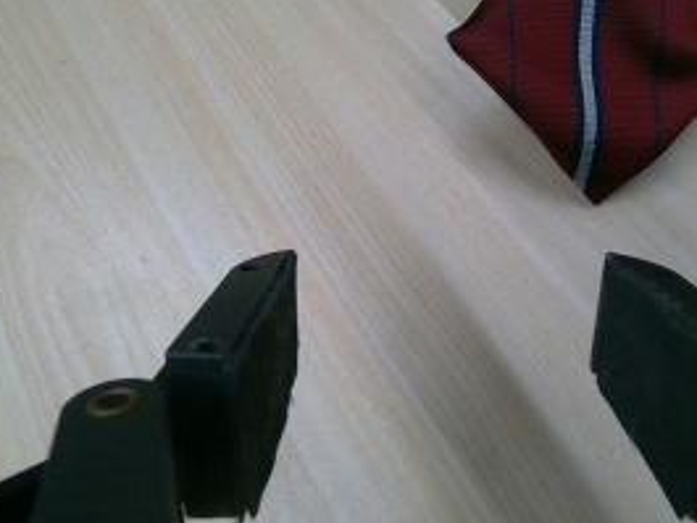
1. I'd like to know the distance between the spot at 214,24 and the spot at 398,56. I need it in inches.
about 2.6 in
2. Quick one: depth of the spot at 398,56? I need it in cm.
about 17.8 cm
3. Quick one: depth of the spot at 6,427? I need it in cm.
about 17.1 cm
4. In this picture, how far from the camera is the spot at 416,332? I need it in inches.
about 6.1 in
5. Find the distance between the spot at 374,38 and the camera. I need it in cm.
about 18.1 cm
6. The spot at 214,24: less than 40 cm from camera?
yes
